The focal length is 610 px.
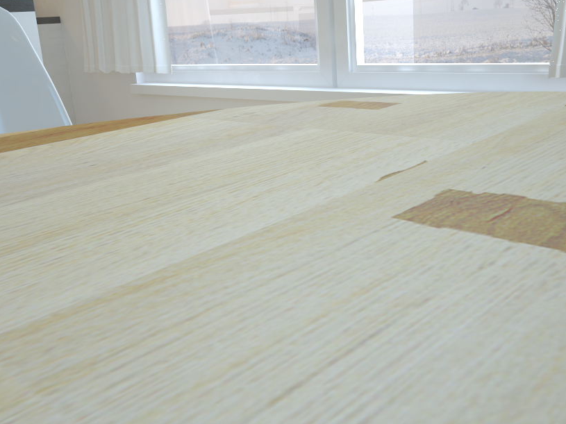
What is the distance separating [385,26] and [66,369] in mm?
2324

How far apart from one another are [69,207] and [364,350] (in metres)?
0.24

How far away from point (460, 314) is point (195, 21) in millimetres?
3083

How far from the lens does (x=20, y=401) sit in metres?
0.18

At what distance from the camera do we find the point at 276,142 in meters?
0.53

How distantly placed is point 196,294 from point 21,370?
0.23 feet

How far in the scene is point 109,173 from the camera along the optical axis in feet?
1.50

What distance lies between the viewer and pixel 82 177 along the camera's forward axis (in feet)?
1.48

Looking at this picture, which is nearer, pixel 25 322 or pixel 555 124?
pixel 25 322

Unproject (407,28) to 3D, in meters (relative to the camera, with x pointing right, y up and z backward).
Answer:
(0.47, 0.69, -2.28)

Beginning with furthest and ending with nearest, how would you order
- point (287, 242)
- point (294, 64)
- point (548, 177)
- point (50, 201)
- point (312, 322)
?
point (294, 64)
point (50, 201)
point (548, 177)
point (287, 242)
point (312, 322)

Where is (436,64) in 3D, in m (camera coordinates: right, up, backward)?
(0.57, 0.55, -2.24)

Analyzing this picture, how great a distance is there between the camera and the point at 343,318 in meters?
0.22

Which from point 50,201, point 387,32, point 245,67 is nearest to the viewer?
point 50,201

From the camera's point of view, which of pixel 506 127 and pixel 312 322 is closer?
pixel 312 322

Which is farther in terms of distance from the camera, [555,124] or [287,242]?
[555,124]

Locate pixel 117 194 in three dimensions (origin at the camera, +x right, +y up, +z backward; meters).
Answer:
(-0.11, 0.01, -0.40)

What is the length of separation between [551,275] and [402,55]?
221cm

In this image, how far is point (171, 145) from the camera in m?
0.55

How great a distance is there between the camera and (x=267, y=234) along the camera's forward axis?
1.00 feet

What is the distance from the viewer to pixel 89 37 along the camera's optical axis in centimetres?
347

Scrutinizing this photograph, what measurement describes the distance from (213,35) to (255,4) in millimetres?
340

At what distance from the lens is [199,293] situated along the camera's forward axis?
0.80ft
